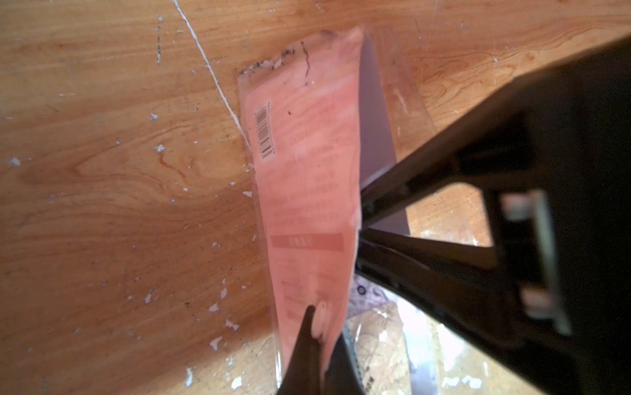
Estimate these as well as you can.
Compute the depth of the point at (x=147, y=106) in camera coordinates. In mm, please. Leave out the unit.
130
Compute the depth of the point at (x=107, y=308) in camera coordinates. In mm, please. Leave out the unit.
111
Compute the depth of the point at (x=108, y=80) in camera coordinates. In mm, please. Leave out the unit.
127
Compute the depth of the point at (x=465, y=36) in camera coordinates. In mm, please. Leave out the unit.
200
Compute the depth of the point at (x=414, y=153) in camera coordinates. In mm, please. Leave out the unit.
73
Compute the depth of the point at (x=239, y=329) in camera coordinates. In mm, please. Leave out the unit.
123
